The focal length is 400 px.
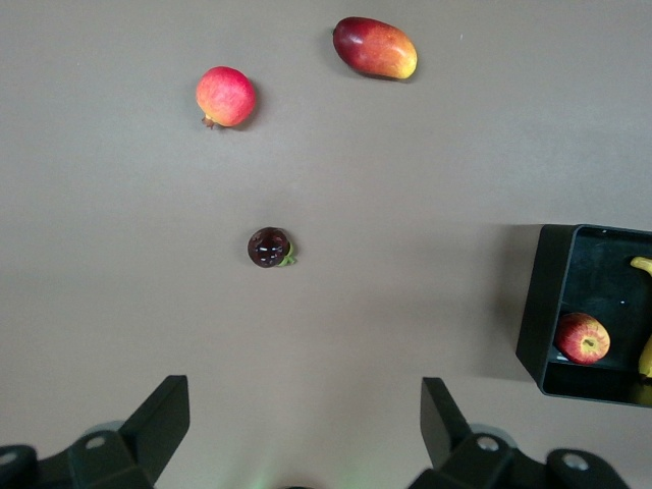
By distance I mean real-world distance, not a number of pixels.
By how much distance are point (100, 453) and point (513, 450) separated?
0.107m

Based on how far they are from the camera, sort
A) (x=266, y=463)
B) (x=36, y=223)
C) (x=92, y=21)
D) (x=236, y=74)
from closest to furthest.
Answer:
(x=236, y=74), (x=92, y=21), (x=36, y=223), (x=266, y=463)

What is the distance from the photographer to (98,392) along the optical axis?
0.677 m

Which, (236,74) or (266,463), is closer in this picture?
(236,74)

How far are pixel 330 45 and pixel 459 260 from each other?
0.379 metres

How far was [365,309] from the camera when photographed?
638mm

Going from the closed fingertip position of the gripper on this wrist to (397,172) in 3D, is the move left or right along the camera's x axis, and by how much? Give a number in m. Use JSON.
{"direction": "right", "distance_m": 0.115}

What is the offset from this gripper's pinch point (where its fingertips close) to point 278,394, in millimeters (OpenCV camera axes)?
(-76, 185, 503)

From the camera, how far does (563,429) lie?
2.174 feet

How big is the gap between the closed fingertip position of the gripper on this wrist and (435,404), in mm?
59

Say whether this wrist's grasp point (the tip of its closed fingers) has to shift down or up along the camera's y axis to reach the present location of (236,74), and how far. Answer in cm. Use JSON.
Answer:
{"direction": "up", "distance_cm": 29.8}

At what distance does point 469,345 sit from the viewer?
0.644 metres

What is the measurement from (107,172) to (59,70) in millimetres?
164

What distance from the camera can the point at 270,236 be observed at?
0.578 m

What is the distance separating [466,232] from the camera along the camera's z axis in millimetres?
614

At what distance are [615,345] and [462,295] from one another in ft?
0.872

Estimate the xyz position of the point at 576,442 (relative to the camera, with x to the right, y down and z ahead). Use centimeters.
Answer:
(42.0, 33.0, 66.6)

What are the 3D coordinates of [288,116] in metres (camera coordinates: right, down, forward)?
(-0.061, -0.199, 0.594)

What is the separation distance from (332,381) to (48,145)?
0.590 m

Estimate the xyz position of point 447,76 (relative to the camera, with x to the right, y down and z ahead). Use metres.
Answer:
(0.174, -0.253, 0.577)

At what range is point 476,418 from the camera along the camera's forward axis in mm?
663

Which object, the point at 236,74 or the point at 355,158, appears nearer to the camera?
the point at 236,74

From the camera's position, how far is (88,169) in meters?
0.617

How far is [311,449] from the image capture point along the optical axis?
682 millimetres

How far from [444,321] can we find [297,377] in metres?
0.259

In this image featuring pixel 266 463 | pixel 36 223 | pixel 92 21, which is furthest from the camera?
pixel 266 463
